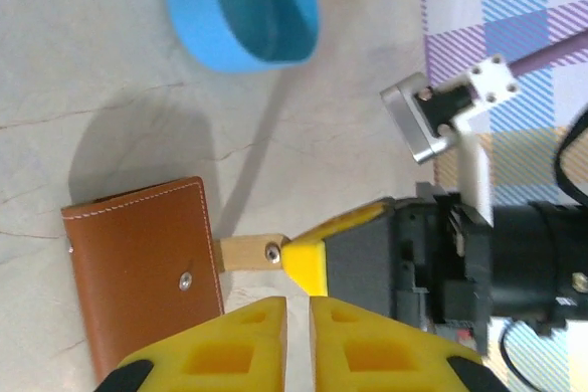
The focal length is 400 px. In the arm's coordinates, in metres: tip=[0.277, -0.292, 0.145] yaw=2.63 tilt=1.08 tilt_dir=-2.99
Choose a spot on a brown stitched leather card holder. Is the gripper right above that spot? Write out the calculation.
Brown stitched leather card holder: pixel (141, 242)
Where the gripper would land: (41, 274)
Offset right in the image ~ 0.037 m
Offset up in the image ~ 0.012 m
Image right, in the arm's axes = (cos(yaw), sin(yaw)) = (cos(2.63), sin(2.63)) = (-0.872, 0.490)
Image up, in the arm's axes = (-sin(yaw), cos(yaw)) = (-0.490, -0.872)
Move = offset right * image right + offset up * image up = 0.037 * (-0.872, 0.490) + 0.012 * (-0.490, -0.872) = (-0.038, 0.008) m
Target = tip + move = (0.277, -0.292) + (-0.038, 0.008) = (0.239, -0.284) m
Distance to move = sqrt((-0.038)**2 + 0.008**2) = 0.039 m
Lined up (within 0.02 m)? 0.039 >= 0.02, so no
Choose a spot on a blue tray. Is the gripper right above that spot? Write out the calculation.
Blue tray: pixel (225, 26)
Where the gripper would land: (41, 274)
Offset right in the image ~ 0.056 m
Offset up in the image ~ 0.119 m
Image right, in the arm's axes = (cos(yaw), sin(yaw)) = (cos(2.63), sin(2.63)) = (-0.872, 0.490)
Image up, in the arm's axes = (-sin(yaw), cos(yaw)) = (-0.490, -0.872)
Move = offset right * image right + offset up * image up = 0.056 * (-0.872, 0.490) + 0.119 * (-0.490, -0.872) = (-0.107, -0.076) m
Target = tip + move = (0.277, -0.292) + (-0.107, -0.076) = (0.170, -0.368) m
Distance to move = sqrt((-0.107)**2 + (-0.076)**2) = 0.131 m
Lined up (within 0.02 m)? 0.131 >= 0.02, so no
